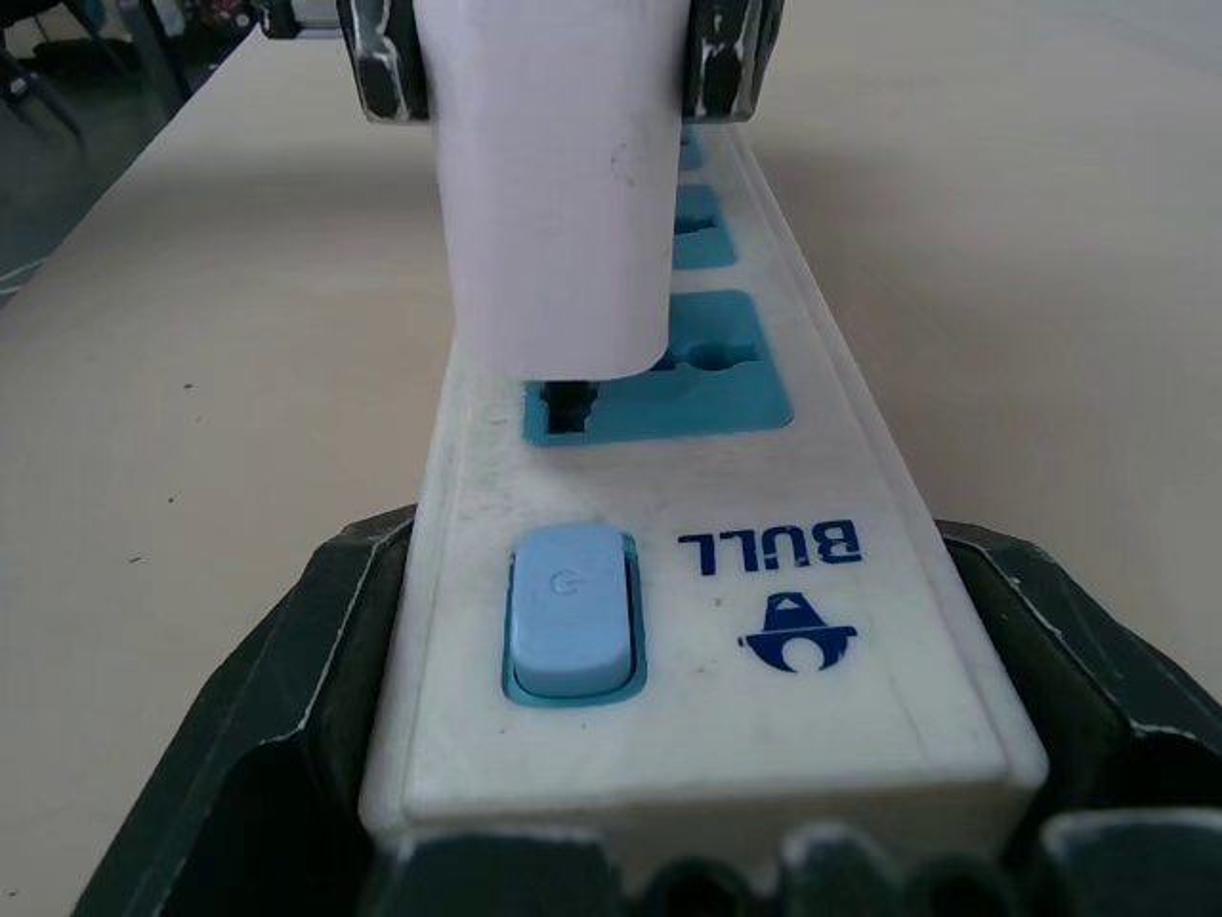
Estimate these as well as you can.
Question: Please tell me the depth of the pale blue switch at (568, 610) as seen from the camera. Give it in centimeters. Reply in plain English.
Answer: The distance from the camera to the pale blue switch at (568, 610) is 6.9 centimeters.

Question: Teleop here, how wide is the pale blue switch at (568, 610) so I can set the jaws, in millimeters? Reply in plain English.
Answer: The physical width of the pale blue switch at (568, 610) comes out to 11 millimeters.

